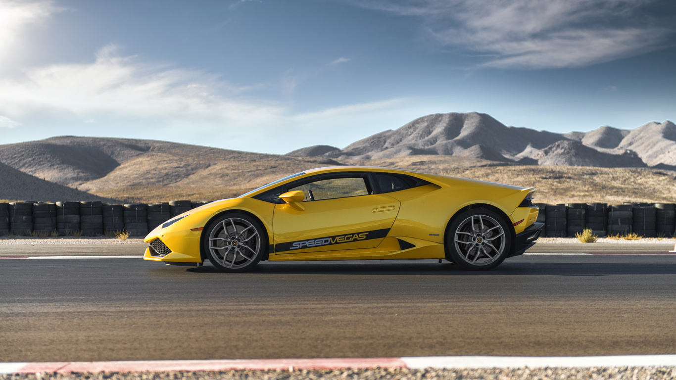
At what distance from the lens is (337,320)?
12.9 ft

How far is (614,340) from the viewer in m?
3.46

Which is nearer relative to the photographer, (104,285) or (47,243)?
(104,285)

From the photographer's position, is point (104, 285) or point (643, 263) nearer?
point (104, 285)

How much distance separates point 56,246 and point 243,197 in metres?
6.43

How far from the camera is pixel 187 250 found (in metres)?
6.22

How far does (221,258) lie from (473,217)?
3.24 m

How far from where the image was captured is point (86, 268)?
22.4 ft

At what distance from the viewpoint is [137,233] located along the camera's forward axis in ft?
45.7

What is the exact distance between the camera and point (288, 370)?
9.16 feet

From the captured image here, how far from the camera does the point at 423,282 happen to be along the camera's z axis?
223 inches

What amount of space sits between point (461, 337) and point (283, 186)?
357 cm

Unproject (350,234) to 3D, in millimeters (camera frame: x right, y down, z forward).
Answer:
(157, 551, 6195)

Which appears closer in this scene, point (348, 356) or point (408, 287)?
point (348, 356)

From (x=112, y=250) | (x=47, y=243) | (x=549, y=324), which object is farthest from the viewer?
(x=47, y=243)

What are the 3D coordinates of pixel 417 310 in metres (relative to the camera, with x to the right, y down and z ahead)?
(0.68, 1.04, 4.29)

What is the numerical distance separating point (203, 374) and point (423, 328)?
1687 mm

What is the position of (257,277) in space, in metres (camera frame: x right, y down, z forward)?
(-0.97, 1.05, 5.98)

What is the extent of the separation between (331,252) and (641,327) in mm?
3391

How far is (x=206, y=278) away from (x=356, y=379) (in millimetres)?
3657

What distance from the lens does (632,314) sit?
420 centimetres

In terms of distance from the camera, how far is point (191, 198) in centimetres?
4891

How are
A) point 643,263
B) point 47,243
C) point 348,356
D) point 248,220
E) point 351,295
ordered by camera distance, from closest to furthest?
point 348,356, point 351,295, point 248,220, point 643,263, point 47,243
